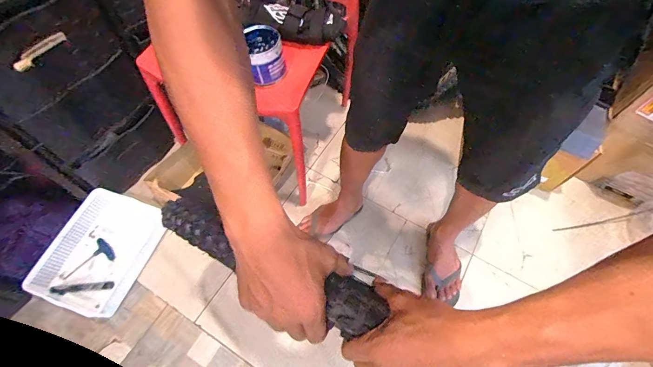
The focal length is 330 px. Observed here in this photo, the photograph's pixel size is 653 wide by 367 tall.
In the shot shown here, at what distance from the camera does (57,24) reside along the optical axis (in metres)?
0.715

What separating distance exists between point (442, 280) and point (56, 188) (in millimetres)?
1132

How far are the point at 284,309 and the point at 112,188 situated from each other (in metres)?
1.004

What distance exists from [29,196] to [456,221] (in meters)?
1.139

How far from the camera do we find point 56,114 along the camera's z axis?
2.666 ft

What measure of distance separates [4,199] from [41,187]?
3.10 inches

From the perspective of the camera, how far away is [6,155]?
32.47 inches

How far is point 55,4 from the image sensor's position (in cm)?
70.1

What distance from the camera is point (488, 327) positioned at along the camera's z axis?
10.69 inches

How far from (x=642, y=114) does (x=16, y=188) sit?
5.450ft

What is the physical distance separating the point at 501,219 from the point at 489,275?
18.0cm

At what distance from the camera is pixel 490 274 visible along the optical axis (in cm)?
102.6

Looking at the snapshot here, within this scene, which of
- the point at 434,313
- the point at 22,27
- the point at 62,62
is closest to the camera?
the point at 434,313

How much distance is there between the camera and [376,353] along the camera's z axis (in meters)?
0.314

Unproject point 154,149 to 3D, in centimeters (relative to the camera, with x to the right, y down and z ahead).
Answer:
(-58.2, -11.6, 113.1)

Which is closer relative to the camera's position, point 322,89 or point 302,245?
point 302,245

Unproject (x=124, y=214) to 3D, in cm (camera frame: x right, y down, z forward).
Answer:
(-63.7, 9.8, 105.3)

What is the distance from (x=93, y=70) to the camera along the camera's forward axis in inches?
32.90

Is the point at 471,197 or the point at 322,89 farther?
the point at 322,89

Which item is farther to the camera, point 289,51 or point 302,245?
point 289,51

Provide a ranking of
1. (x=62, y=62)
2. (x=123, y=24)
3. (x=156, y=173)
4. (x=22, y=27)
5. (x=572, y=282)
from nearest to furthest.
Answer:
(x=572, y=282)
(x=22, y=27)
(x=62, y=62)
(x=123, y=24)
(x=156, y=173)

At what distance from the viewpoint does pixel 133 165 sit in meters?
1.093

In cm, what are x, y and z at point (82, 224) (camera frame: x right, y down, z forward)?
(-74.2, 12.5, 101.4)
